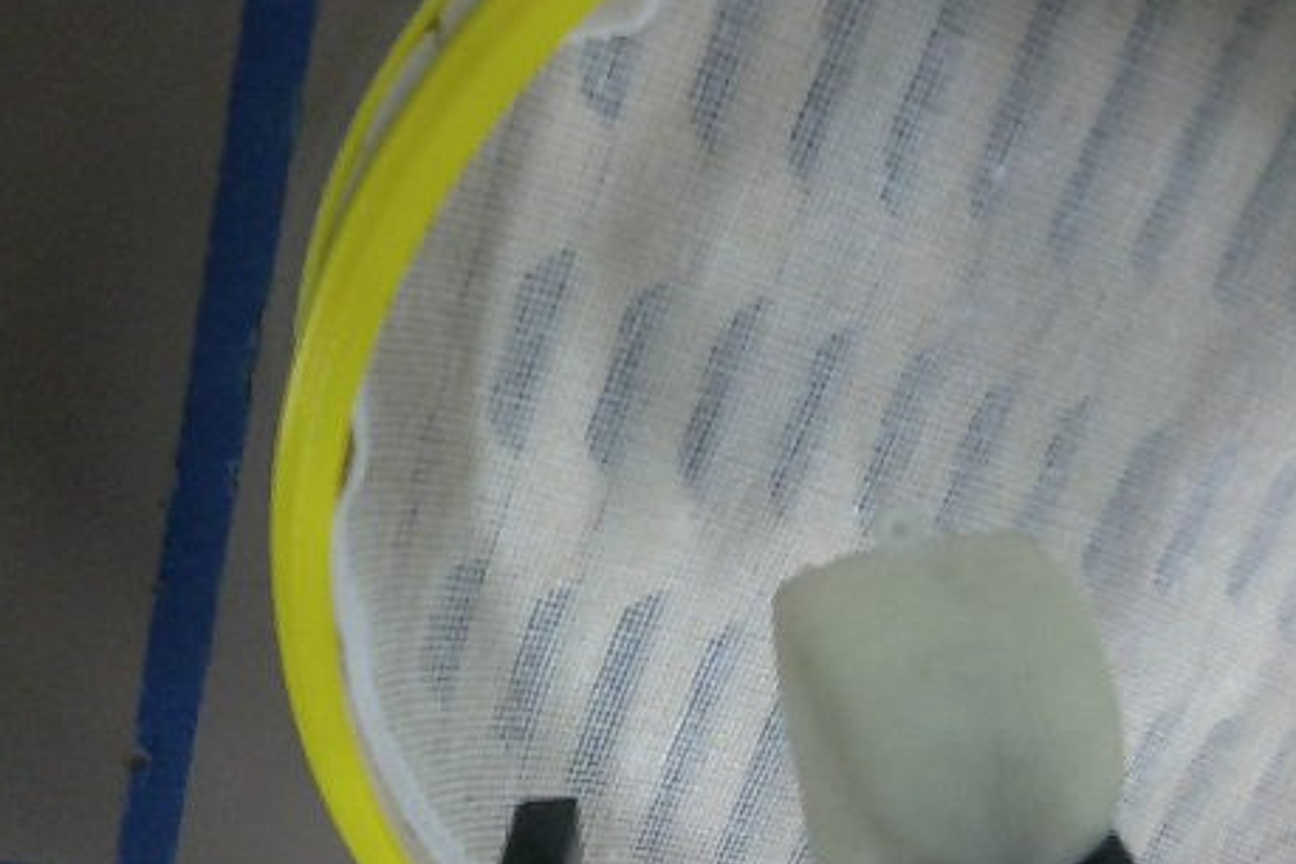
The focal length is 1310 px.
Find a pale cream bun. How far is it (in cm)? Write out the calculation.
Location: (950, 746)
Endpoints: (808, 834), (1120, 782)
Size in pixels = sqrt((1120 - 808)**2 + (834 - 782)**2) = 316 px
Real size ~ 3.6 cm
Depth = focal length * real size / size in pixels = 1310 * 3.6 / 316 = 14.9 cm
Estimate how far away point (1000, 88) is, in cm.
18.7
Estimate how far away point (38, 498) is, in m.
0.206
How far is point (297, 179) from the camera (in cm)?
19.3
